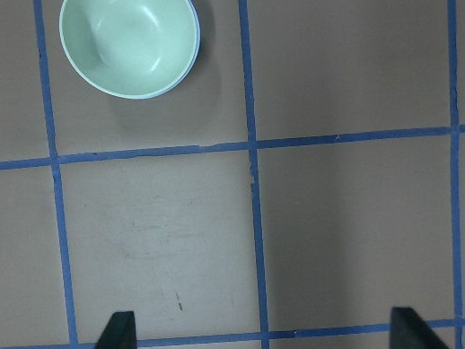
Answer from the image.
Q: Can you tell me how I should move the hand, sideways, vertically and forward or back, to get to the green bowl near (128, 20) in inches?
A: left: 5.1, up: 7.5 and forward: 13.4
